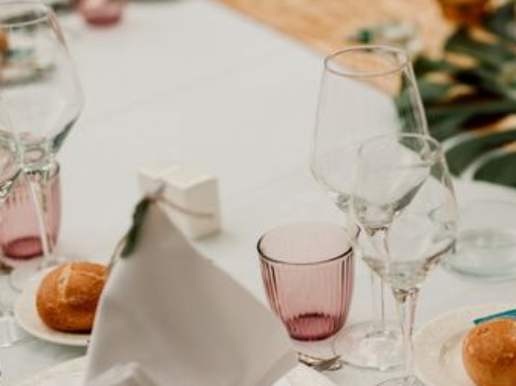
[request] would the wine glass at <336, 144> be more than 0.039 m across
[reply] yes
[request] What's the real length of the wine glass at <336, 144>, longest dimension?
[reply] 0.23 m
